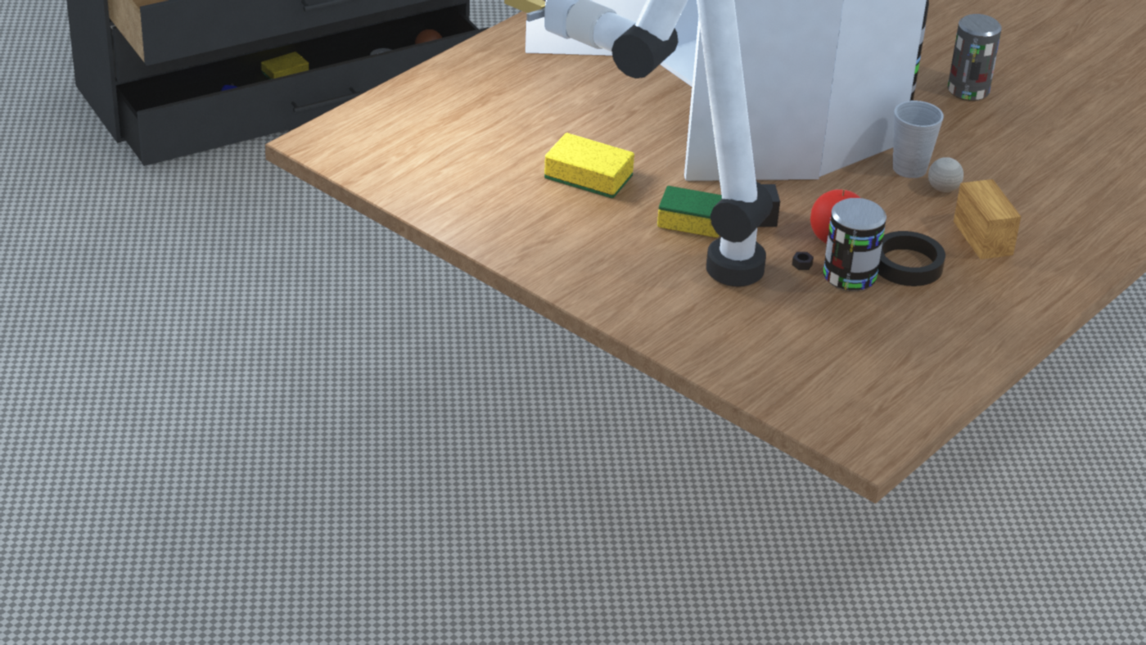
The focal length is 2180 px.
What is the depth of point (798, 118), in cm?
313.0
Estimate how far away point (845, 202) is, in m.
2.959
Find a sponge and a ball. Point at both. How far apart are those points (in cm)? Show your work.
Sponge: pixel (688, 210), depth ≈ 305.7 cm
Ball: pixel (945, 174), depth ≈ 315.6 cm
Offset in the image plane ≈ 38.3 cm
Depth offset = 315.6 − 305.7 = 9.9 cm
Straight-line distance = √(offset in the image plane² + depth offset²) = √(38.3² + 9.9²) = 39.6 cm
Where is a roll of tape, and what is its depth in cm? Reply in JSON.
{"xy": [911, 272], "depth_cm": 298.6}
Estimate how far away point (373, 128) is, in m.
3.256
